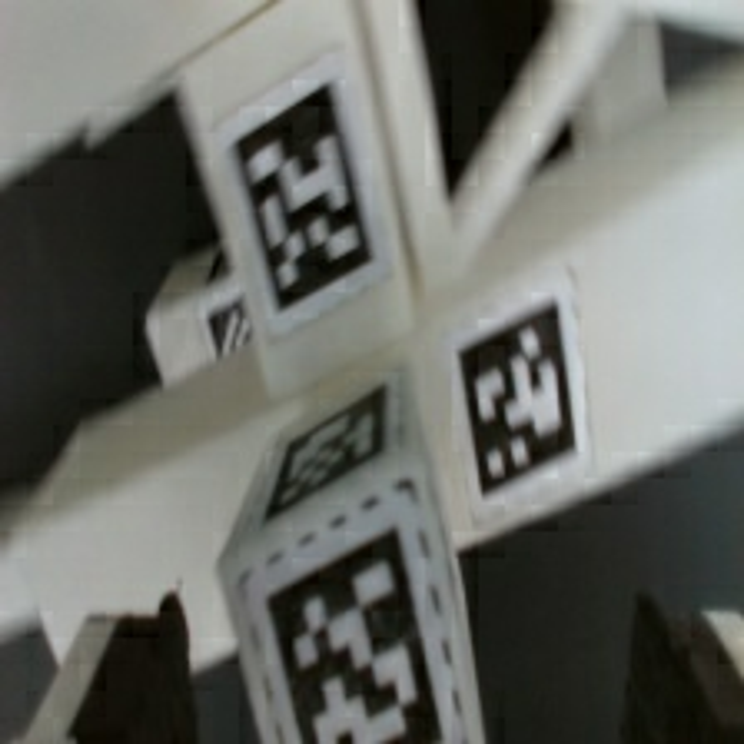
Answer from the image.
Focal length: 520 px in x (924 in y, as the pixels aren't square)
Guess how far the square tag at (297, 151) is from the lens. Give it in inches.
About 3.7 in

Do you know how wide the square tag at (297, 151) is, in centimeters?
About 2.2 cm

